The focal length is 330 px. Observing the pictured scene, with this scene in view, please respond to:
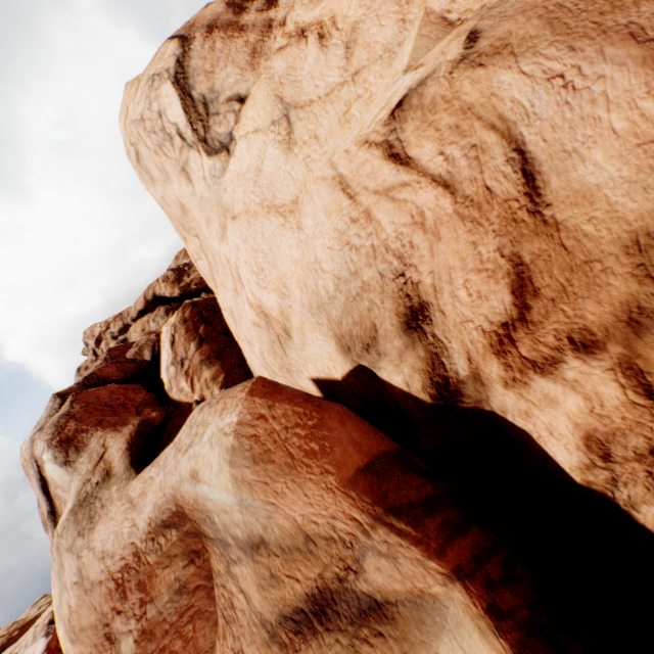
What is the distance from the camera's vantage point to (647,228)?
271 centimetres

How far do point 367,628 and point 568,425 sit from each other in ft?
9.07

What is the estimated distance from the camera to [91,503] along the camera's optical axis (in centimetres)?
557

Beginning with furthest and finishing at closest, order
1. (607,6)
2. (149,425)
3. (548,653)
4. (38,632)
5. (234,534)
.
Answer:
(38,632) > (149,425) > (234,534) > (607,6) > (548,653)

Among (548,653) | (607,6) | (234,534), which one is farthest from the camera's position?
(234,534)

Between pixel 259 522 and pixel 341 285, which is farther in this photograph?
pixel 341 285

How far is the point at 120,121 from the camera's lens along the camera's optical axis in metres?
10.8

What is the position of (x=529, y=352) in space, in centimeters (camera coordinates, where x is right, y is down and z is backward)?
(187, 23, -302)

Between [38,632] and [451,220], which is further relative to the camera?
[38,632]

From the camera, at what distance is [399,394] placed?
148 inches

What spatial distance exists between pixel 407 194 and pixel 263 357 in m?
3.65

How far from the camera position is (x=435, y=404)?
3.54m

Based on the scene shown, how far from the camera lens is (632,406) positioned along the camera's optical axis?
8.82 feet

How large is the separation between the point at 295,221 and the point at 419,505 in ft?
14.3

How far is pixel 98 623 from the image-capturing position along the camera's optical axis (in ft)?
14.8

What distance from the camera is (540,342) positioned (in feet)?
9.76

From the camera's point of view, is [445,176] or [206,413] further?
[206,413]

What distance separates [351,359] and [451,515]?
2.03 meters

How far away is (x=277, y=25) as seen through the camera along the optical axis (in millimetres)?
6625

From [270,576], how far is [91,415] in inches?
279

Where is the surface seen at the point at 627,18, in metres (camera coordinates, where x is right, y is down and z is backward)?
(2.48, -2.54, -2.70)

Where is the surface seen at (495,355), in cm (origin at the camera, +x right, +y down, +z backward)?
(161, 27, -314)

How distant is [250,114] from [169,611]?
8.14m
